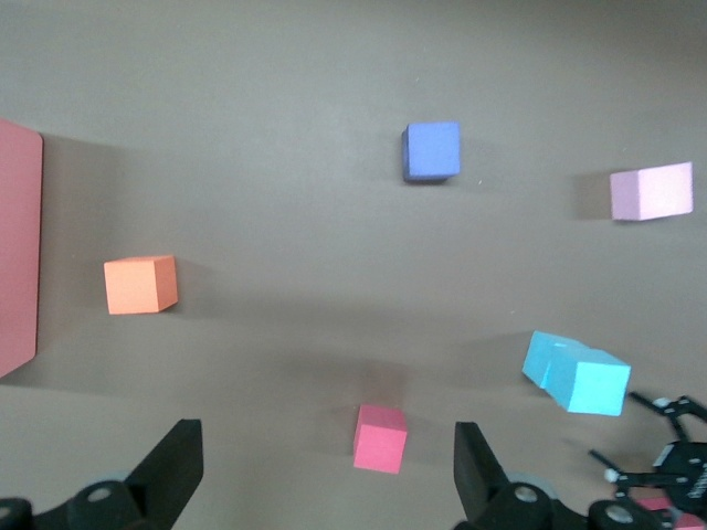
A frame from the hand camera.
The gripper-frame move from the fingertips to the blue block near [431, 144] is 9.5 cm right, 17.7 cm up and 34.3 cm forward.
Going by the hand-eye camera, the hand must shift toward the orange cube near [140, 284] up.
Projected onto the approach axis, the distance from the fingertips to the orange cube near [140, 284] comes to 34.3 cm.
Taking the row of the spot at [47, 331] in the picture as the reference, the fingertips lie below it.
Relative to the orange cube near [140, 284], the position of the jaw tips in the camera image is lower.
